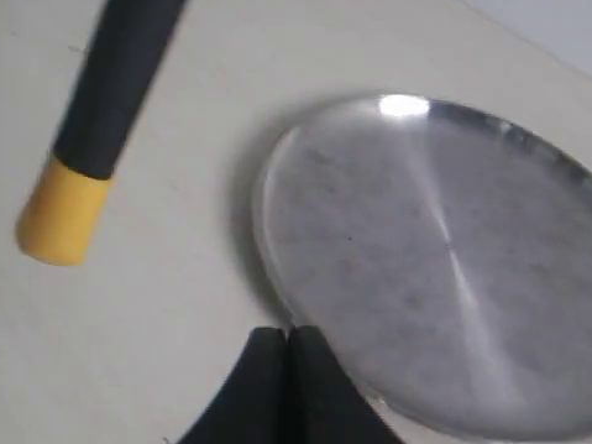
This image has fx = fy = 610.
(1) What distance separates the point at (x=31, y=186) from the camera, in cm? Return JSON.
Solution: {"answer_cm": 36.0}
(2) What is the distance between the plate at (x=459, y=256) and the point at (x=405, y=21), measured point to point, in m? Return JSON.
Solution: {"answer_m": 0.273}
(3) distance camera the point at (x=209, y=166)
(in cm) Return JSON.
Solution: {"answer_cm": 39.6}
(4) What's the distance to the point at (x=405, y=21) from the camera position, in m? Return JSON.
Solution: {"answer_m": 0.558}
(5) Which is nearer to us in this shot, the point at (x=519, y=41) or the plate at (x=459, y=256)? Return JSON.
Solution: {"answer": "plate at (x=459, y=256)"}
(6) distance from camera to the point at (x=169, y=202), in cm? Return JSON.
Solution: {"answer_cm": 37.1}
